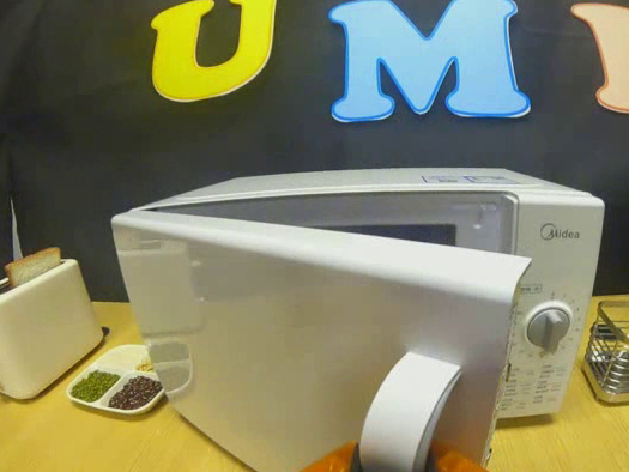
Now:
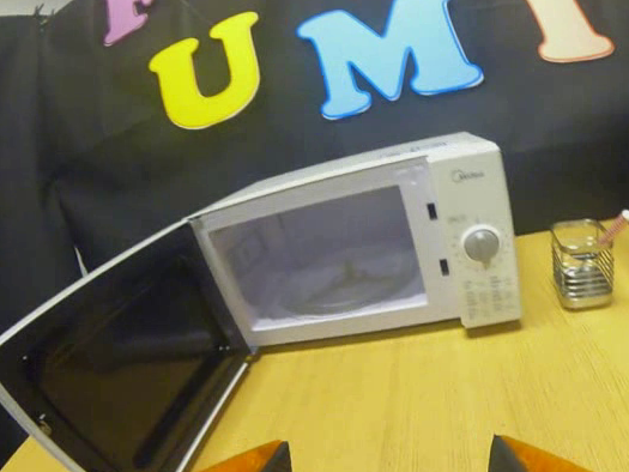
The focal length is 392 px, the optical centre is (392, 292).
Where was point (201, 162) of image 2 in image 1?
[174, 141]
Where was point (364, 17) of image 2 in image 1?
[412, 13]
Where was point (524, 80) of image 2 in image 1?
[572, 122]
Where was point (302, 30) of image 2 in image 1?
[336, 13]
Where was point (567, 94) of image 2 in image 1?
[613, 146]
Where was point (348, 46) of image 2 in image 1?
[384, 41]
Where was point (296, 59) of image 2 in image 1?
[319, 43]
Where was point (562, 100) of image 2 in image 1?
[607, 152]
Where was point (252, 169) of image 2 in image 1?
[231, 161]
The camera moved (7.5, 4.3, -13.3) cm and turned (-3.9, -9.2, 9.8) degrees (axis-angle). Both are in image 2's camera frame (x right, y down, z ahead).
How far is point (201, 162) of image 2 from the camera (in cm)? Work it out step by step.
In image 1: (174, 141)
Lens distortion: too large to triangulate
Depth ~ 78.8 cm
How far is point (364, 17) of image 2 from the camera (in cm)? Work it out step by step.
In image 1: (412, 13)
Lens distortion: too large to triangulate
Depth ~ 61.7 cm
